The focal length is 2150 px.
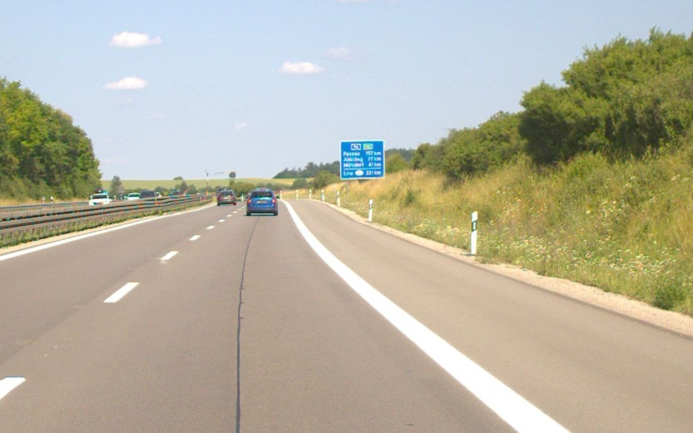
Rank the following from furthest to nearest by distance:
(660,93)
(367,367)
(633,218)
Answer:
(660,93) > (633,218) > (367,367)

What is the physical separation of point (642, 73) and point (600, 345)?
50167mm

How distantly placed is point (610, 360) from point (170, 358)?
400cm

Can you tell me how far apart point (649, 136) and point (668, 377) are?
47860mm

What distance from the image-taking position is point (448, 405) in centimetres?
1551

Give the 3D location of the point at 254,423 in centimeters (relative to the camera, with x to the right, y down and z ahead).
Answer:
(-61, 135, 1416)

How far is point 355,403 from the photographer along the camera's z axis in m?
15.5

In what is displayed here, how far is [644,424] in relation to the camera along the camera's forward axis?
47.0 feet

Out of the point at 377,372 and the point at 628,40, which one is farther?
the point at 628,40

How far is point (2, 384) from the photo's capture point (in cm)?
1661

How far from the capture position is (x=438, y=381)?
17.4m

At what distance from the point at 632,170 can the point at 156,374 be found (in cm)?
4309

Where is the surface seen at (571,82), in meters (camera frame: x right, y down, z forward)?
(7.75, -4.61, 74.59)

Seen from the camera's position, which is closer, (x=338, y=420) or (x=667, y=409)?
(x=338, y=420)

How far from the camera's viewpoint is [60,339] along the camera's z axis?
21.6 metres

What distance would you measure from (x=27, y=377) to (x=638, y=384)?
4.88 metres

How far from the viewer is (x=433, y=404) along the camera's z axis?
611 inches

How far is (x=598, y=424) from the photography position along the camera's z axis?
1426cm

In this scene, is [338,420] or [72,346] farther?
[72,346]

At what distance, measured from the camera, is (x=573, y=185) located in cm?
6644

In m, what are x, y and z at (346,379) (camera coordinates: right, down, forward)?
(0.00, 1.31, 17.36)

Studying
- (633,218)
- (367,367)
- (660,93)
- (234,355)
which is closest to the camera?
(367,367)

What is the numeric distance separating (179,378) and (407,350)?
3617 millimetres
